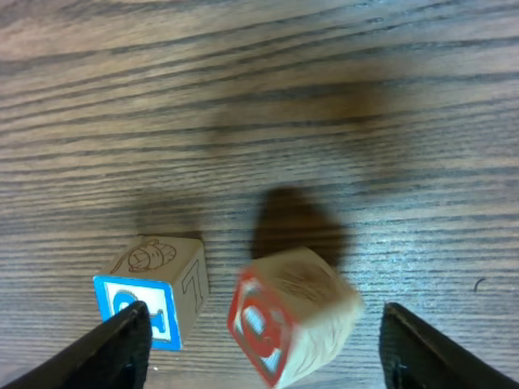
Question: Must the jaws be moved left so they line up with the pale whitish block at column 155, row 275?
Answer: yes

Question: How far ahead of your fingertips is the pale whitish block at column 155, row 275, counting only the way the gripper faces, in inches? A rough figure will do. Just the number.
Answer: 1

